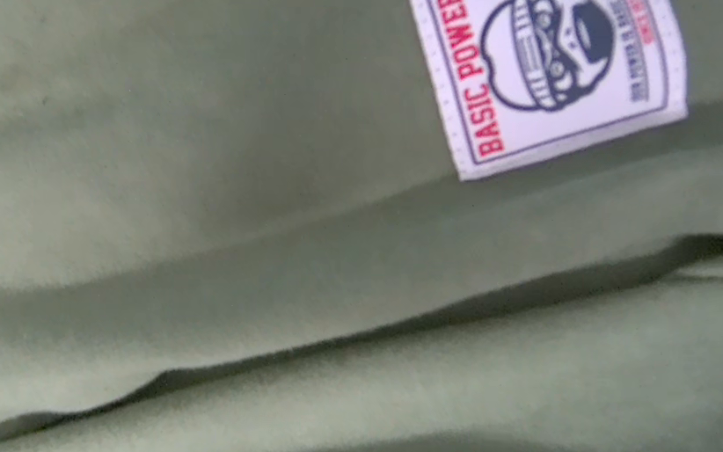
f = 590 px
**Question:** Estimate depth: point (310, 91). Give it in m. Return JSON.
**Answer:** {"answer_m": 0.131}

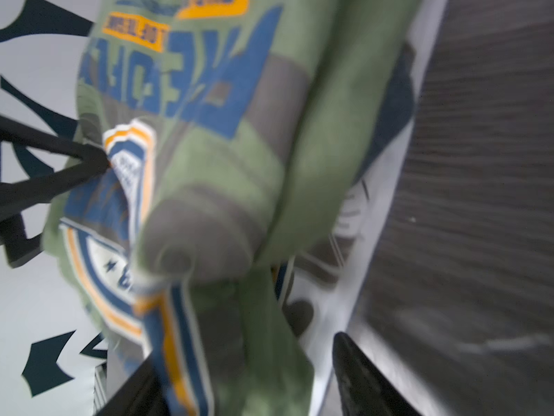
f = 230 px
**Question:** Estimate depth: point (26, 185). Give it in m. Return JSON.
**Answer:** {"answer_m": 0.119}

